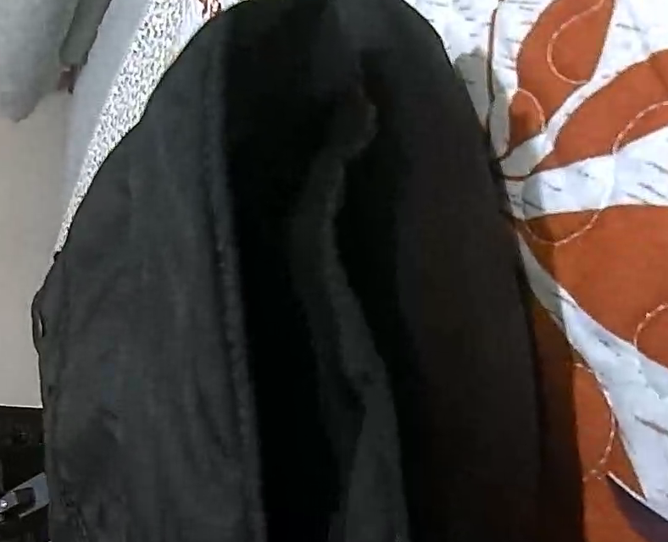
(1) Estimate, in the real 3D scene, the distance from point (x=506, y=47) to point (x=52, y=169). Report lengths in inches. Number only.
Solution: 81.4
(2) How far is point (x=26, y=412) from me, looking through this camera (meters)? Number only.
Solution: 0.343
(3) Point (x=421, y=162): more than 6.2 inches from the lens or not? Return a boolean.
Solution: False
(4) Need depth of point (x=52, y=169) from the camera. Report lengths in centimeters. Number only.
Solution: 181.0
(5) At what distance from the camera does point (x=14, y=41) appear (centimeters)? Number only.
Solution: 99.3
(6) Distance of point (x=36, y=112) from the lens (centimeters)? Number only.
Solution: 183.7
